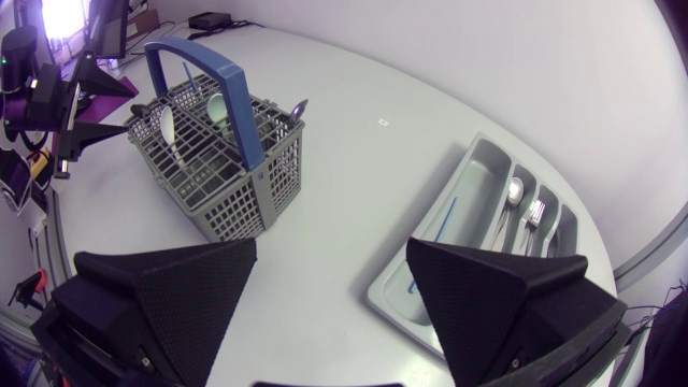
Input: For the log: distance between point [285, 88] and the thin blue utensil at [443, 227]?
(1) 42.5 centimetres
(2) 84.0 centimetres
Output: 1
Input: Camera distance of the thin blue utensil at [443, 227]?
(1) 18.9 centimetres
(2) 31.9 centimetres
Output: 2
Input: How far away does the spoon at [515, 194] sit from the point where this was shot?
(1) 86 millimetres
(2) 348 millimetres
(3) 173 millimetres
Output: 2
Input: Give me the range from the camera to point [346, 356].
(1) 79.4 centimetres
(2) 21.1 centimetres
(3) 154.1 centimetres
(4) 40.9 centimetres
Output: 2
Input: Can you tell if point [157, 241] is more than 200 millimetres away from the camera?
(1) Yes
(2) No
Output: 1
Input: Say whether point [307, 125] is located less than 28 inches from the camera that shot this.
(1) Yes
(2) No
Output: 1
